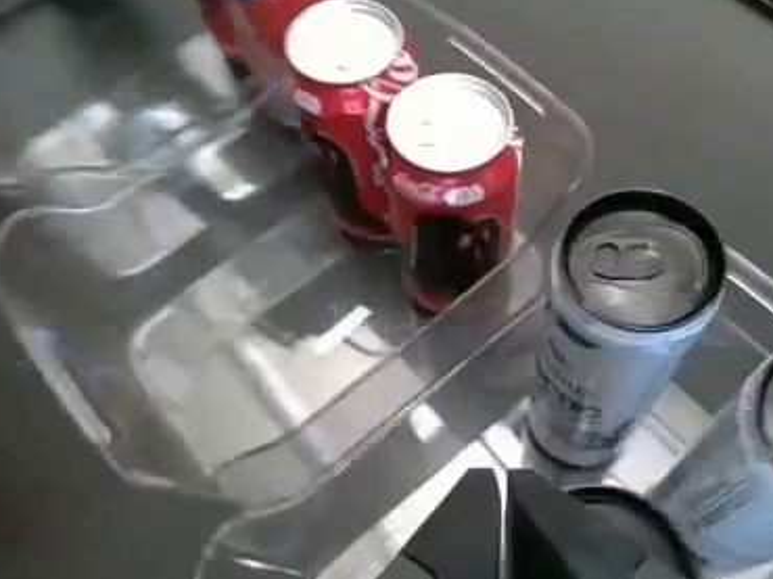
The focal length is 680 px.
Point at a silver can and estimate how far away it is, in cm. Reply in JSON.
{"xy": [640, 260], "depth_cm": 22.1}
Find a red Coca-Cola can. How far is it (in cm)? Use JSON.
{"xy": [456, 168], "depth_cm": 26.5}
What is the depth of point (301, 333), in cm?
40.2
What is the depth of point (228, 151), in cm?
46.3
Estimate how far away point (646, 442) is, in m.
0.360
